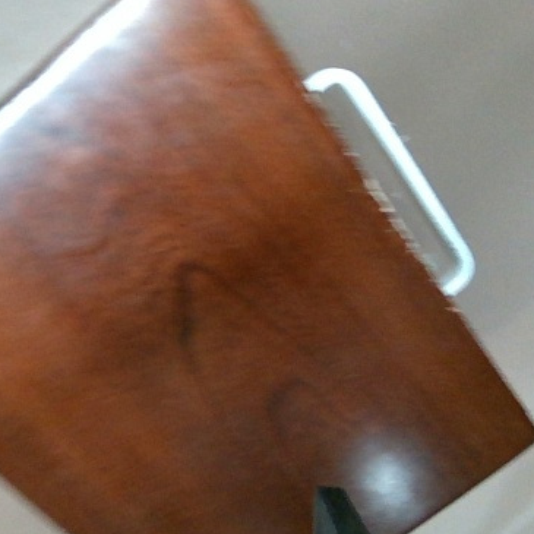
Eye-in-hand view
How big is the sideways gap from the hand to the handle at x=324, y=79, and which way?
8.9 centimetres to the right
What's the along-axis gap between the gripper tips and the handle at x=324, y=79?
17.0 centimetres
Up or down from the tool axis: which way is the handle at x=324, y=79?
up
